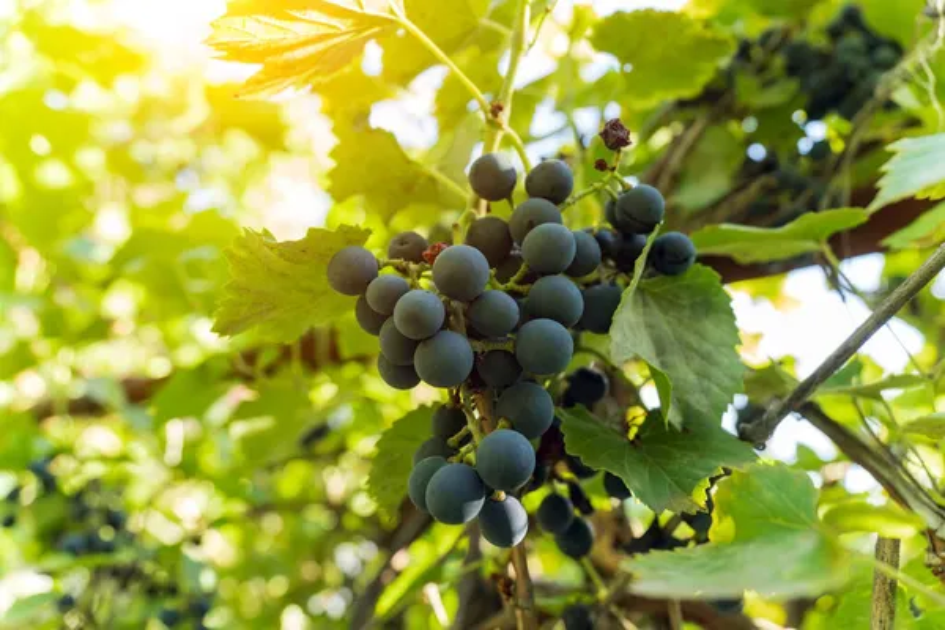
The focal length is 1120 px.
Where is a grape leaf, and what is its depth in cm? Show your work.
Position in the image: (748, 539)
Opposite edges: (633, 581), (816, 523)
Apparent span = √((816 − 633)² + (581 − 523)²) = 192 px
Real span ≈ 4.5 cm
Distance from the camera = focal length × real span / apparent span = 1120 × 4.5 / 192 = 26.2 cm
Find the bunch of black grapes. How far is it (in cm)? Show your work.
Position in the image: (498, 329)
Opposite edges: (429, 512), (561, 163)
Apparent span = √((561 − 429)² + (512 − 163)²) = 373 px
Real span ≈ 10.6 cm
Distance from the camera = focal length × real span / apparent span = 1120 × 10.6 / 373 = 31.8 cm
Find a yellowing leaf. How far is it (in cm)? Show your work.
Position in the image: (778, 237)
Opposite edges: (698, 248), (868, 218)
Apparent span = √((868 − 698)² + (248 − 218)²) = 173 px
Real span ≈ 6.2 cm
Distance from the camera = focal length × real span / apparent span = 1120 × 6.2 / 173 = 40.1 cm
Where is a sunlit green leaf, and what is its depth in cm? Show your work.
Position in the image: (654, 457)
Opposite edges: (564, 440), (752, 460)
Apparent span = √((752 − 564)² + (460 − 440)²) = 189 px
Real span ≈ 5.6 cm
Distance from the camera = focal length × real span / apparent span = 1120 × 5.6 / 189 = 33.2 cm
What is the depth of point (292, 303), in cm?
35.8
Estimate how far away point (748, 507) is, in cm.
27.9
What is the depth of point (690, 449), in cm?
33.6
